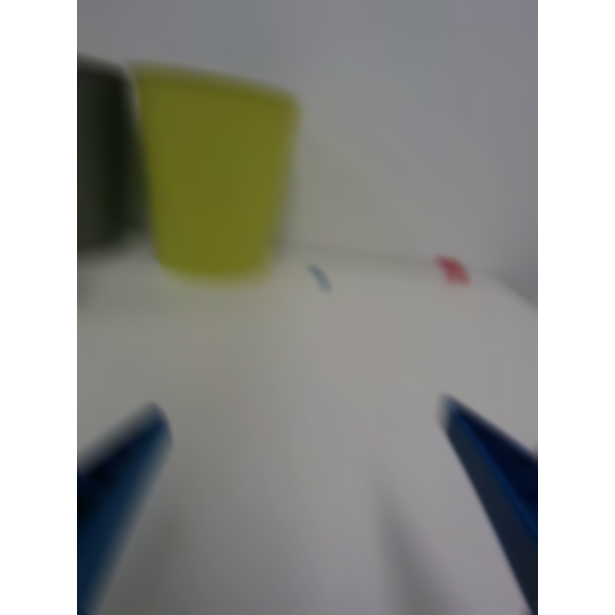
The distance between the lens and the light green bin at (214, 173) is 42.7 centimetres.
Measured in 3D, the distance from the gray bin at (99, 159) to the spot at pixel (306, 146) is 28.8 centimetres.
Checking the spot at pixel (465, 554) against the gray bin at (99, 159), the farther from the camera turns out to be the gray bin at (99, 159).
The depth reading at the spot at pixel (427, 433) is 28.2 centimetres.
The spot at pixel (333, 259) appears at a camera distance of 65.6 centimetres.
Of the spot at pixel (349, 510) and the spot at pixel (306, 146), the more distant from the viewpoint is the spot at pixel (306, 146).
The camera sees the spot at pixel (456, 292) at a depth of 59.4 centimetres.
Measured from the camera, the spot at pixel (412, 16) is 50.1 centimetres away.
